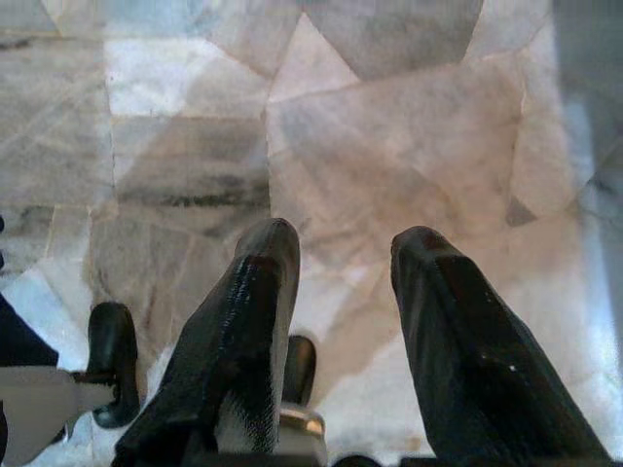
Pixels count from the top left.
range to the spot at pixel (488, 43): 0.703 metres
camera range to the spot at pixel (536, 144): 0.683 metres
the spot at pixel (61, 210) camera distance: 0.660 metres
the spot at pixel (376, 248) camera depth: 0.653 metres
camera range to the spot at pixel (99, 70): 0.696 metres
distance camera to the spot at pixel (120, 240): 0.653 metres
